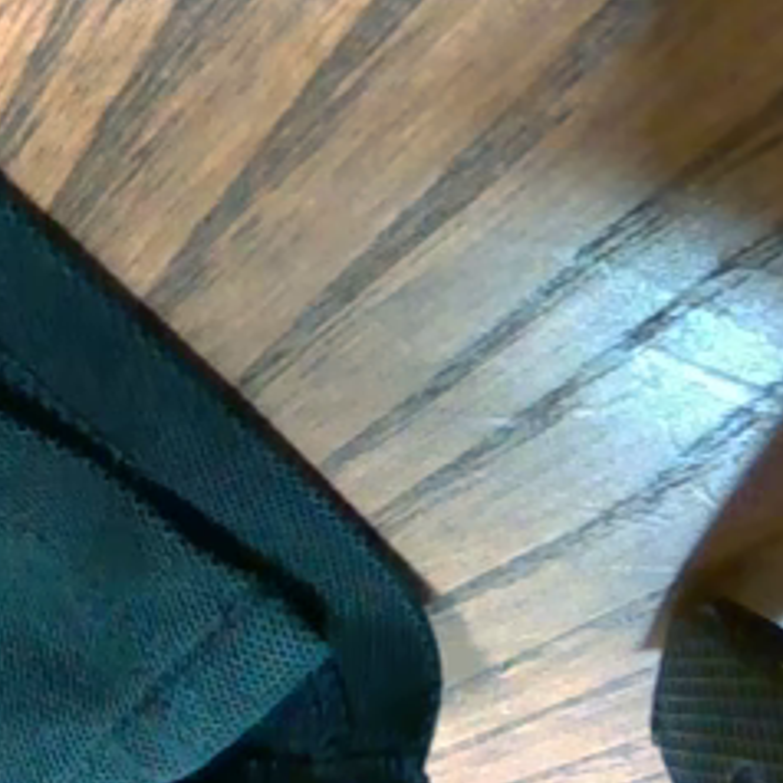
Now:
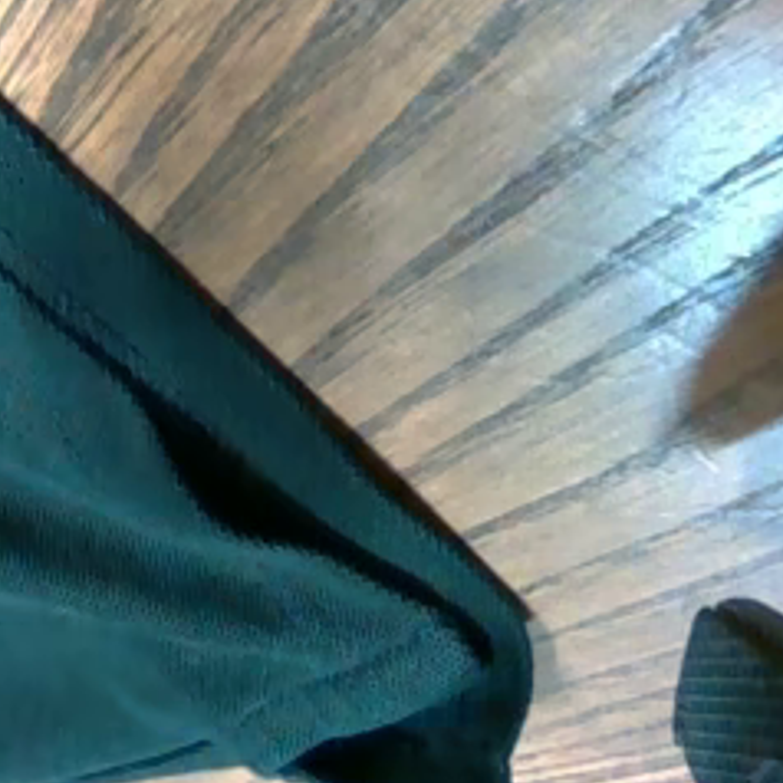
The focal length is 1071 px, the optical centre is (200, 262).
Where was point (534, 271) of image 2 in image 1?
[484, 284]
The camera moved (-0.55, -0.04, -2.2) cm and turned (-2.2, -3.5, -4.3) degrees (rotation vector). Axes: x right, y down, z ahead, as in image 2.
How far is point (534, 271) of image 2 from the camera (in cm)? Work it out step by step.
In image 1: (484, 284)
Lens distortion: small
Corrected for the turn = (484, 284) rotated by (2.2, 3.5, 4.3) degrees = (554, 267)
Disparity in x = 554 - 534 = 20 px
Pixels from centre = 554 - 200 = 354 px
Depth = (focal length × move right - pixels from centre × move ahead) / disparity = (1071 × (-0.55) - 354 × (-2.2)) / 20 = (-589.05 - (-778.8)) / 20 = 189.75 / 20 = 9.5 cm
